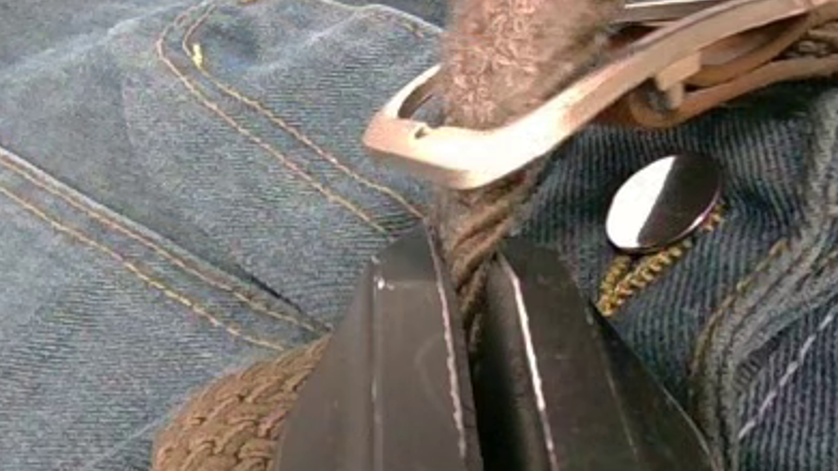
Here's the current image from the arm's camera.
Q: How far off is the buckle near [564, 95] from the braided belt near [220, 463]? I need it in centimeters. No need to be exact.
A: 5 cm
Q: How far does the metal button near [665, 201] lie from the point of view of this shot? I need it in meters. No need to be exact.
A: 0.11 m
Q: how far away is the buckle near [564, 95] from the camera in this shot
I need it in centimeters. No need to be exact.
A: 8 cm
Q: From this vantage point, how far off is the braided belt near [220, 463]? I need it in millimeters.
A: 82 mm
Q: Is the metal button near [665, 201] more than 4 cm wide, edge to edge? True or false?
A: false
